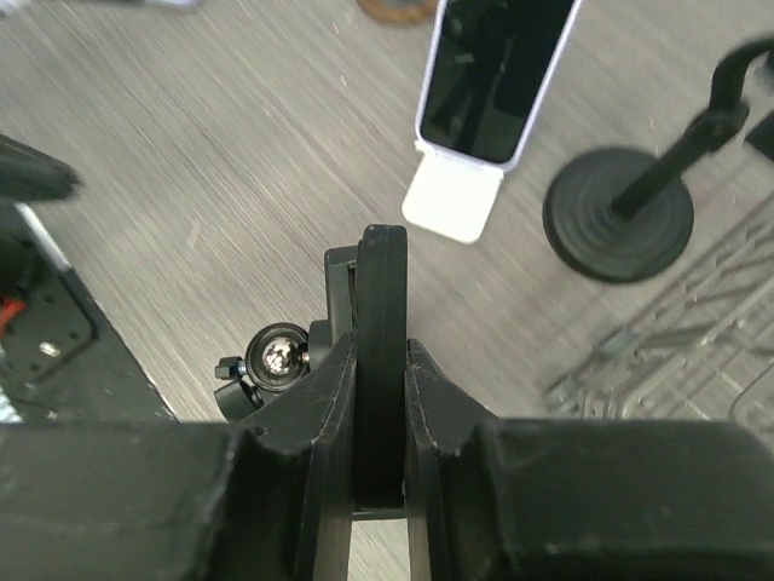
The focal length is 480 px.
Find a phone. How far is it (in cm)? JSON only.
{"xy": [496, 51], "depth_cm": 27.8}
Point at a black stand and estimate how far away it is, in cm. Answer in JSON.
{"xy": [619, 206], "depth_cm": 34.8}
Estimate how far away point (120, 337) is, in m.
0.39
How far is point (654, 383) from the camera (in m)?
0.20
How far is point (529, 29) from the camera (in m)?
0.26
